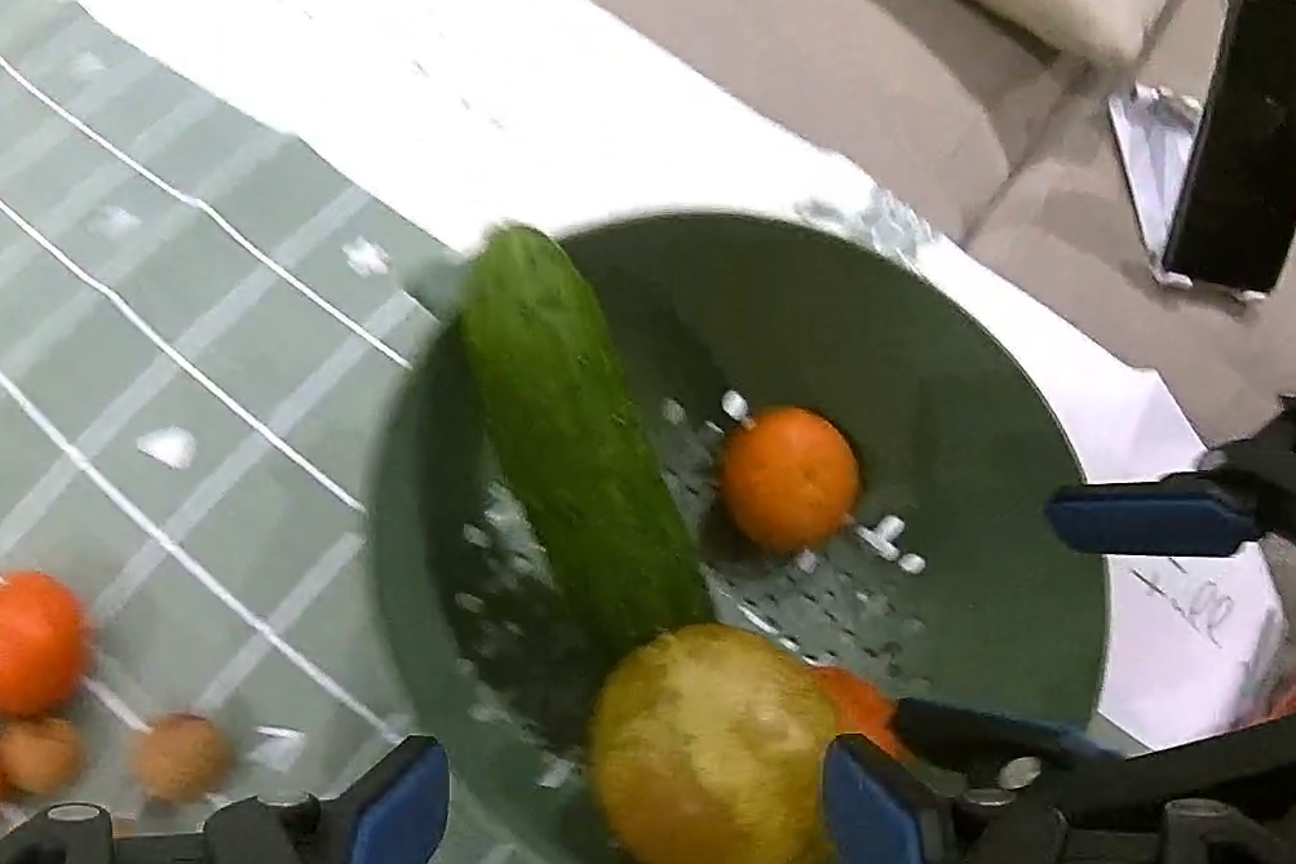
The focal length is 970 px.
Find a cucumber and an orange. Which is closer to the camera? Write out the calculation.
Cucumber: at (582, 472), depth ≈ 23.1 cm
Orange: at (791, 472), depth ≈ 28.9 cm
Depths: 23.1 < 28.9
Answer: cucumber
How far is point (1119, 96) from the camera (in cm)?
44.9
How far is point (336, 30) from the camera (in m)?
0.377
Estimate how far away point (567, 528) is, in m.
0.237
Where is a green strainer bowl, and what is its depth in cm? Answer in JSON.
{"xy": [949, 593], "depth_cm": 29.9}
